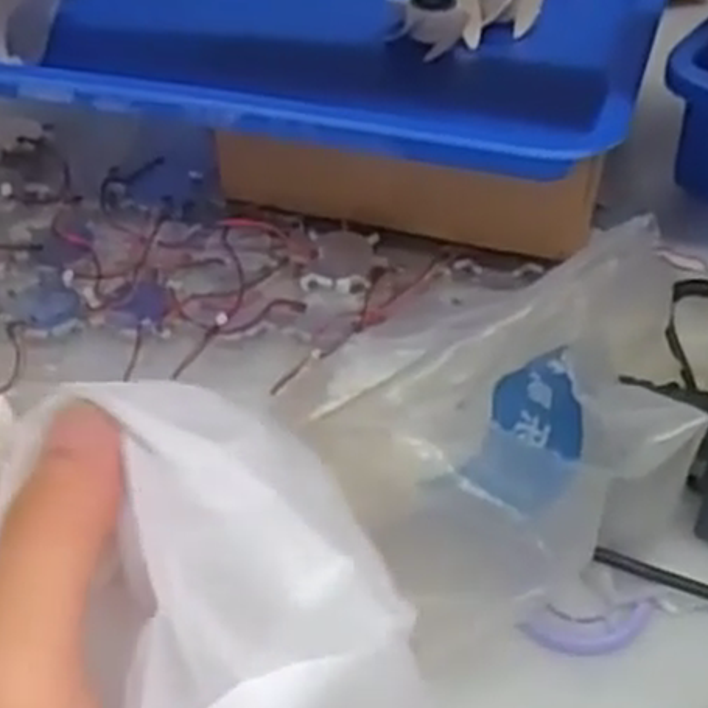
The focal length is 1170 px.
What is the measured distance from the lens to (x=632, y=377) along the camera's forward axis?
472mm

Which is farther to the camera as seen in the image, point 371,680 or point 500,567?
point 500,567

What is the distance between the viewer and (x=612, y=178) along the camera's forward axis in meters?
0.623

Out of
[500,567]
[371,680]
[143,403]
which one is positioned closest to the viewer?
[371,680]

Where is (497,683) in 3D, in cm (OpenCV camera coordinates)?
(5.4, 12.4, 43.4)

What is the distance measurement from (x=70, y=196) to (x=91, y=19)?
0.089 meters

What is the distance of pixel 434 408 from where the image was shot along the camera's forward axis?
18.38 inches

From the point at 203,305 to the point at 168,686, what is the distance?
0.363 m

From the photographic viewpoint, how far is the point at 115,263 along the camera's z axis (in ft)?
1.903

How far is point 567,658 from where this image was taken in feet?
1.464

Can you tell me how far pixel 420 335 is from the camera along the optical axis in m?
0.512

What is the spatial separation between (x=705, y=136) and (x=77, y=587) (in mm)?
461

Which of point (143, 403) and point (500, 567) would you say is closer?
point (143, 403)

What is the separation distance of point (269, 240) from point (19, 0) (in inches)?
6.25

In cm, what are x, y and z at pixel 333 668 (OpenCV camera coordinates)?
(-0.3, 5.3, 19.4)

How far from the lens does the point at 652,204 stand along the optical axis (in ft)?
2.045

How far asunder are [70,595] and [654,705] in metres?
0.285

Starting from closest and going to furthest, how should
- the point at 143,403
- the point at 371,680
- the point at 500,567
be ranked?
the point at 371,680
the point at 143,403
the point at 500,567

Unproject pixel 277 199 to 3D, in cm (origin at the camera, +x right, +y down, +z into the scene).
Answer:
(-3.8, -7.7, 59.4)

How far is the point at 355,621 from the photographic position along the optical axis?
0.678 feet

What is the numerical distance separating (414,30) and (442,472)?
22.8 centimetres

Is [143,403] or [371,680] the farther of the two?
[143,403]

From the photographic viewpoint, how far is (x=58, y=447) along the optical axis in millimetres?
236
